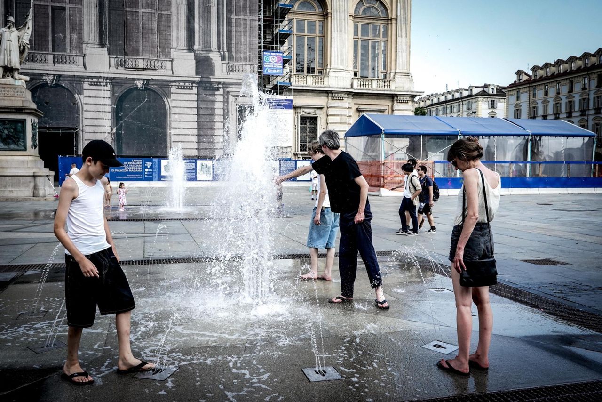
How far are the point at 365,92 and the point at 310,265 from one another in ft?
106

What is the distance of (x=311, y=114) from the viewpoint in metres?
37.4

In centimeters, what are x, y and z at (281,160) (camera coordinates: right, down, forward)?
(-131, -280, 3397)

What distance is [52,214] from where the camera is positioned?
13.7 metres

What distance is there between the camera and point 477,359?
385 centimetres

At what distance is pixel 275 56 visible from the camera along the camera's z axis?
111 ft

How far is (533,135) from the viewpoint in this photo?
2891 centimetres

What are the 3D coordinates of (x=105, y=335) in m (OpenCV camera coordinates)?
(-1.76, 1.22, 4.45)

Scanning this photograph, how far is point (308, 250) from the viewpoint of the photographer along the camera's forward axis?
8883mm

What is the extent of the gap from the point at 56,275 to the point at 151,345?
324 cm

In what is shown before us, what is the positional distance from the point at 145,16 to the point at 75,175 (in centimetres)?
3104

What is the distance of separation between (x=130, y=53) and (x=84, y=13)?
3424 millimetres

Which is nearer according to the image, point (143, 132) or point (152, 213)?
point (152, 213)

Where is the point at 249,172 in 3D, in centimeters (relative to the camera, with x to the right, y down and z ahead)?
(-133, -74, 1277)

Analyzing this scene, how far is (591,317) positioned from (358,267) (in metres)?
3.24

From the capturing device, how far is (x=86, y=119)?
99.2 feet

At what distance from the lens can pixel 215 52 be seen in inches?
1266

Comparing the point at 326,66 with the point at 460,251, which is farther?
the point at 326,66

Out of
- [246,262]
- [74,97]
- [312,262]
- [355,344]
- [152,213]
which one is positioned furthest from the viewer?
[74,97]

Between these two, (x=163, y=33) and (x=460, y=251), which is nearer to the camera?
(x=460, y=251)

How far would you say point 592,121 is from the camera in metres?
71.7

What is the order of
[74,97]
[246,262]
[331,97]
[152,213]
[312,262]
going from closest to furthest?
1. [312,262]
2. [246,262]
3. [152,213]
4. [74,97]
5. [331,97]

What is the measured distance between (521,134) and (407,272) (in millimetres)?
24264
